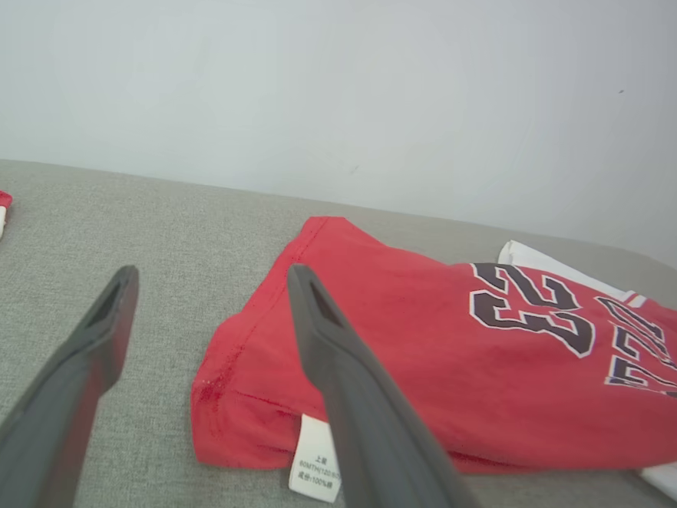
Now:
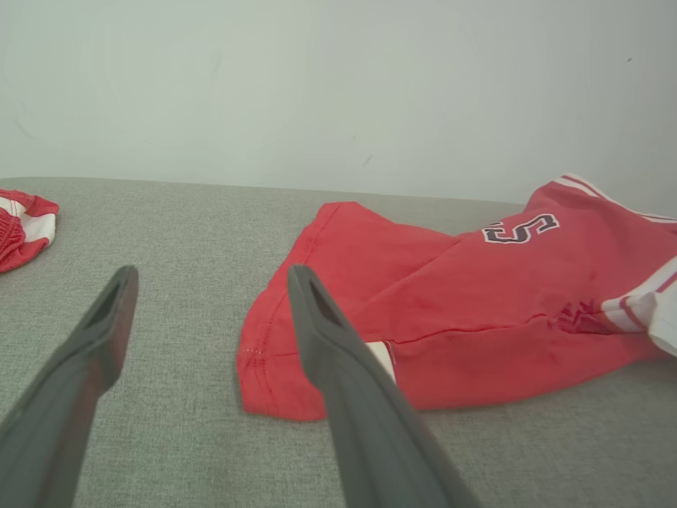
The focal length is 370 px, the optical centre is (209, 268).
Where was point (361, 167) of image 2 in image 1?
[347, 177]
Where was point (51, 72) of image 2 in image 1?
[22, 44]
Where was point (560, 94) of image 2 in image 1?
[551, 120]
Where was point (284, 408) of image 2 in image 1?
[253, 470]
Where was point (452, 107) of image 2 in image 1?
[444, 123]
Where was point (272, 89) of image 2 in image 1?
[262, 86]
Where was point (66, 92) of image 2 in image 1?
[38, 67]
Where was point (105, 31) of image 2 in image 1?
[86, 4]
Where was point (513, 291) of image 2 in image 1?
[510, 337]
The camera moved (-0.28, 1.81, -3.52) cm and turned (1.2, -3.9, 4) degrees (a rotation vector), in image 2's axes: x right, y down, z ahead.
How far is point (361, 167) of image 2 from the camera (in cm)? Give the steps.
In image 1: (347, 177)
Lens distortion: small
With the camera's turn undone = (347, 177) rotated by (-1.2, 3.9, -4) degrees = (369, 172)
Parallax in x = 369 - 361 = 8 px, too small to triangulate
Depth by eye ≈ 64.2 cm
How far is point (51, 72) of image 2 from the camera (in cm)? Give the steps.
In image 1: (22, 44)
Lens distortion: too large to triangulate
Depth by eye ≈ 56.8 cm
